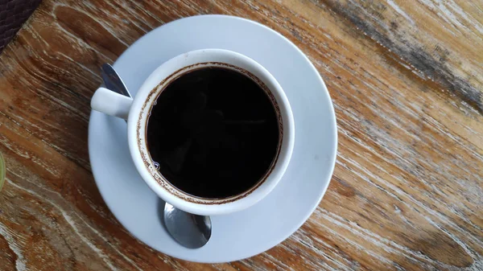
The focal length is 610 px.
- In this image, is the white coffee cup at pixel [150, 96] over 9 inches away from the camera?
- Yes
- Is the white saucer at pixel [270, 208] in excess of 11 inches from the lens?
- Yes
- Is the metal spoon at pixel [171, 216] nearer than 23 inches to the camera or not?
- Yes
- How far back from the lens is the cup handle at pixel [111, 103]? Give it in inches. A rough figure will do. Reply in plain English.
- I'd estimate 13 inches.
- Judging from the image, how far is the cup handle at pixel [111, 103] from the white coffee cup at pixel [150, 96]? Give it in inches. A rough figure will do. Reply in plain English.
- Approximately 1 inch.
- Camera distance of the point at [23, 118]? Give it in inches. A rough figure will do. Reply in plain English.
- Somewhere near 16 inches.
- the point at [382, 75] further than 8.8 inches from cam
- Yes
